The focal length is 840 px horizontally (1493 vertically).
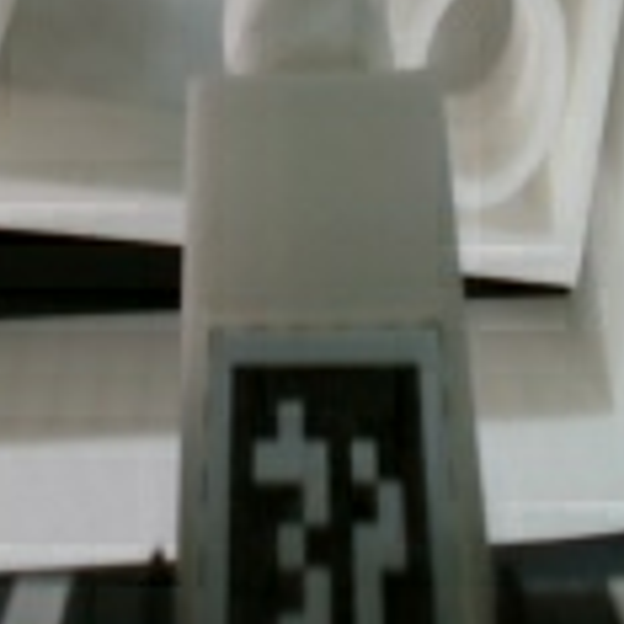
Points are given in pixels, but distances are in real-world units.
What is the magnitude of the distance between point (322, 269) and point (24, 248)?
0.446ft

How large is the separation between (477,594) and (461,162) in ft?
0.341

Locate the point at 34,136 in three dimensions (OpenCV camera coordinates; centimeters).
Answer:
(-6.0, -2.1, 18.0)

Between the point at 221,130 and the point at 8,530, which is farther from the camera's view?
the point at 8,530

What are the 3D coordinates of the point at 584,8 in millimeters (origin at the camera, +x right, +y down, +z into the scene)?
(56, -35, 173)

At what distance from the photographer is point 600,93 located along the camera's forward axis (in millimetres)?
175

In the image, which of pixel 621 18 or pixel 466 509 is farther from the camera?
pixel 621 18

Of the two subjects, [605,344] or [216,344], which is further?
[605,344]

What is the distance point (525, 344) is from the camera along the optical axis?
0.697 feet

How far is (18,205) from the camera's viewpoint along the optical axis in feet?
0.560

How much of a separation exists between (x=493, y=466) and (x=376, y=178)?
11.5cm

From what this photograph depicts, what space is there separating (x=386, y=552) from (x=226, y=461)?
17 millimetres

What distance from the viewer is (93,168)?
0.580ft

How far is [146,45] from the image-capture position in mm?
189

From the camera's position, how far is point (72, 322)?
0.212 meters

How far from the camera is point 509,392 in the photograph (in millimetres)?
203

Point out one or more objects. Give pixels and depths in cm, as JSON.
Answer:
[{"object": "held leg", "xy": [322, 354], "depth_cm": 8.9}]

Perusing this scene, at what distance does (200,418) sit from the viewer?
0.087m
